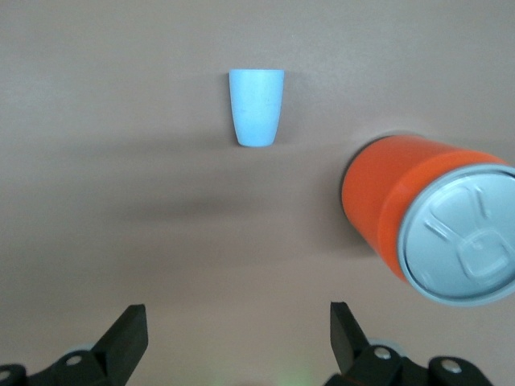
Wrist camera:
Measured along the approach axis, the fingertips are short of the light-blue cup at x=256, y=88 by 0.257 metres.
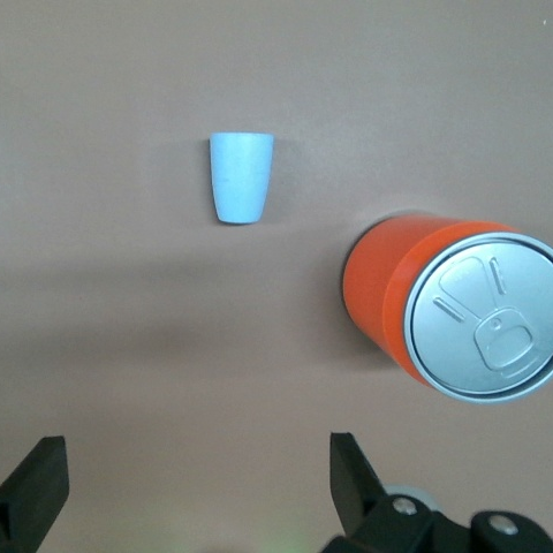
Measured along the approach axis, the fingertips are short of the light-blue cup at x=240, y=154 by 0.369 metres.
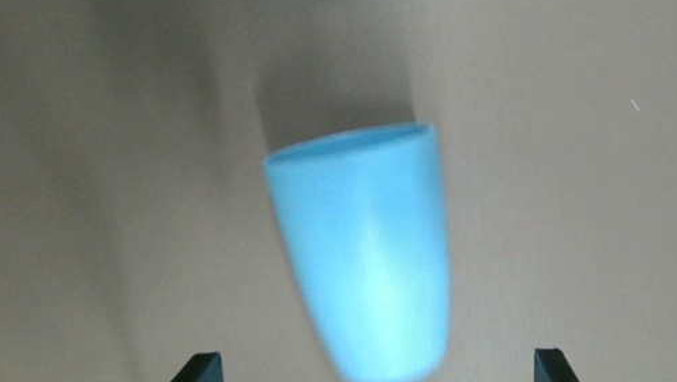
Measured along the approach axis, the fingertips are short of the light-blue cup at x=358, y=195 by 0.041 metres.
